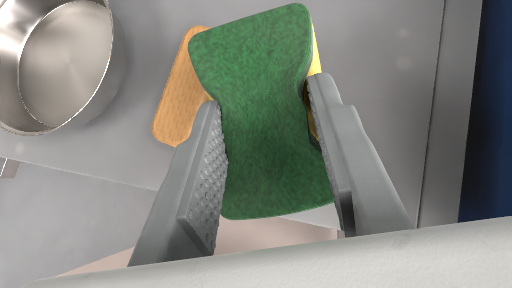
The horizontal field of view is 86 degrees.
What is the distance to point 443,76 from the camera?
0.20 m

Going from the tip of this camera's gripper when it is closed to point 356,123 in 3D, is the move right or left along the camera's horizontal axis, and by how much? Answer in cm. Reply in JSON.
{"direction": "right", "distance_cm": 2.7}

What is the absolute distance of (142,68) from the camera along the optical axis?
25.6cm

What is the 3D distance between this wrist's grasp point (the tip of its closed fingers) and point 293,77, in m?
0.02

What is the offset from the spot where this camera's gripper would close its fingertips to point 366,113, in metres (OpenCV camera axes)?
(0.077, 0.002, 0.061)

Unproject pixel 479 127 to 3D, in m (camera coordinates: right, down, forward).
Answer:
(0.175, -0.013, 0.213)

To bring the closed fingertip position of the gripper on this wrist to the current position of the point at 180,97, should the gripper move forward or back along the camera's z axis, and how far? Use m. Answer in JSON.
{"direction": "forward", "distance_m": 0.061}

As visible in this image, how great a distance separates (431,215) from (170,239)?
184mm

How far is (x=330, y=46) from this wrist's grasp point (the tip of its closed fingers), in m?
0.10

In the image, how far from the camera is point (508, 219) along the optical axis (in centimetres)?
4.3

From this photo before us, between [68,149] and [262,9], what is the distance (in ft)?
0.74

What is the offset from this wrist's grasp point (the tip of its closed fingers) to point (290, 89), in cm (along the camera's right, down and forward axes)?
(1.0, 0.1, -2.1)

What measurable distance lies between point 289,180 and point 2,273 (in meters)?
0.63

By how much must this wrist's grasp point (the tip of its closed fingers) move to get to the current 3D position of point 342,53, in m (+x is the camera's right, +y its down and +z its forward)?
(0.062, -0.046, 0.070)

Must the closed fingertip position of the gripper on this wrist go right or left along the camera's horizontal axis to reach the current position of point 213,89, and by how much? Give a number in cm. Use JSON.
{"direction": "left", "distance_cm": 2.6}

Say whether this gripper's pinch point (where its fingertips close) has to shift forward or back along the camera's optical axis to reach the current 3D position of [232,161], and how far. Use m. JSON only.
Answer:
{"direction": "back", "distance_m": 0.019}

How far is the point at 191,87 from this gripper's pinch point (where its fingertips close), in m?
0.08

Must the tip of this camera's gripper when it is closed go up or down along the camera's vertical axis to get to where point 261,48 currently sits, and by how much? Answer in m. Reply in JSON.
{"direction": "up", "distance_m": 0.021}

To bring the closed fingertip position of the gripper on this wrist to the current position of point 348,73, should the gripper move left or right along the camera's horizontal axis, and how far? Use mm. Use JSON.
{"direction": "right", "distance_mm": 66}

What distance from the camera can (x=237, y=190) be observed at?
0.413 feet
